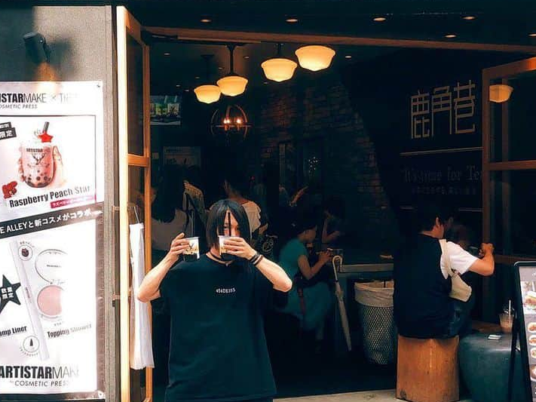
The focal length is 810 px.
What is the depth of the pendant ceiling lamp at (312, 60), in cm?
787.1
